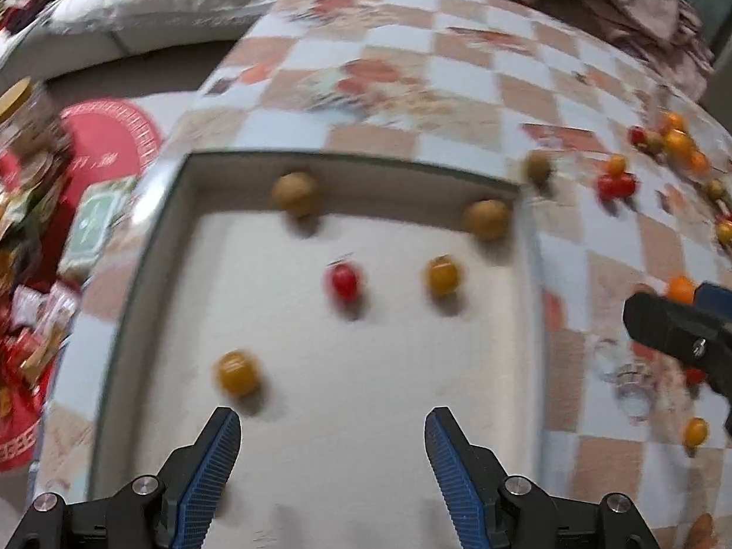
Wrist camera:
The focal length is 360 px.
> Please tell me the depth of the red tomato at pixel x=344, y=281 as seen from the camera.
about 18.1 centimetres
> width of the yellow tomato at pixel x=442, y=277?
about 2.0 centimetres
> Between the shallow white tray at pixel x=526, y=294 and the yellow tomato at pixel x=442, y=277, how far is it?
about 4.9 centimetres
